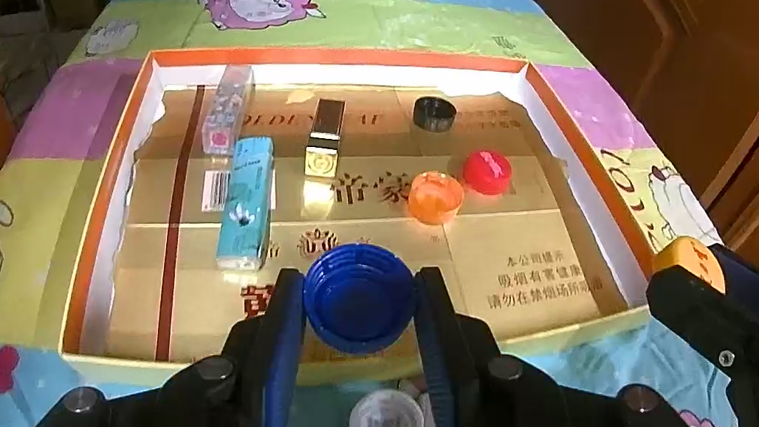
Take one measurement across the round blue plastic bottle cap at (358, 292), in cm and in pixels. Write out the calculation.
Actual size: about 3.2 cm
Edges: (358, 243), (358, 355)
Size in pixels = 355 - 243 = 112 px
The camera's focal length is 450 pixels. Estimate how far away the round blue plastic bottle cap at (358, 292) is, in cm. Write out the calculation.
Distance = focal length * actual size / size in pixels = 450 * 3.2 / 112 = 12.9 cm
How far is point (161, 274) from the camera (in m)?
0.209
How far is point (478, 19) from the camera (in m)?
0.488
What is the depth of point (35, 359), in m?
0.161
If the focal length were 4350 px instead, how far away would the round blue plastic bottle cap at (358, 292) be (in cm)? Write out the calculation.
Distance = focal length * actual size / size in pixels = 4350 * 3.2 / 112 = 124.3 cm
